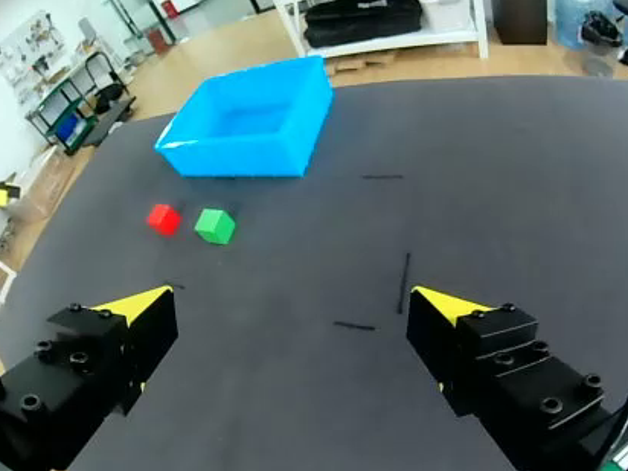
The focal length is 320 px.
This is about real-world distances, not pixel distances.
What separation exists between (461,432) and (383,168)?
0.909 ft

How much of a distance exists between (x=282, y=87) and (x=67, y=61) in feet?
16.36

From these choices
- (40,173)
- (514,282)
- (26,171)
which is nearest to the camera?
(514,282)

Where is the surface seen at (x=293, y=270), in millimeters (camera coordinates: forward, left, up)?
(322, 20, -35)

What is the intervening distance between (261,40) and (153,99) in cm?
118.9

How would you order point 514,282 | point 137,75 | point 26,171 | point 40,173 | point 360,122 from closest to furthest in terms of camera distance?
1. point 514,282
2. point 360,122
3. point 40,173
4. point 26,171
5. point 137,75

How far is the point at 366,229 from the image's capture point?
317mm

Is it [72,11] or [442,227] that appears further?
[72,11]

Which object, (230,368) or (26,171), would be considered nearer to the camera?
(230,368)

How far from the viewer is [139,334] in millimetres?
85

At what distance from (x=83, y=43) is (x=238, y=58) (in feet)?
9.98

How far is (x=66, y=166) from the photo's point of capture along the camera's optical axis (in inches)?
105.32

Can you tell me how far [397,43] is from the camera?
5.008 ft

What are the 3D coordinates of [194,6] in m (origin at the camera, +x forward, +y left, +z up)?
(3.090, 1.513, 2.810)

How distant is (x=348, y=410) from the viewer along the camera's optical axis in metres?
0.23

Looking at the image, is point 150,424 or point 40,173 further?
point 40,173

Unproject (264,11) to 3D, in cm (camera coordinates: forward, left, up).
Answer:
(298.5, 55.7, 251.4)

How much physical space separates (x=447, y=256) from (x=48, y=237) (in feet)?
2.62

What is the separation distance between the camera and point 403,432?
208 millimetres

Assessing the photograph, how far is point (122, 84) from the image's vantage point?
2.98 metres

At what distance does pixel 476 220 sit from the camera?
0.907ft

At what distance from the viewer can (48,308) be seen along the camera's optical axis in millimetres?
430

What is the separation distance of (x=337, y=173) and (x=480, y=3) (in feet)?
5.22
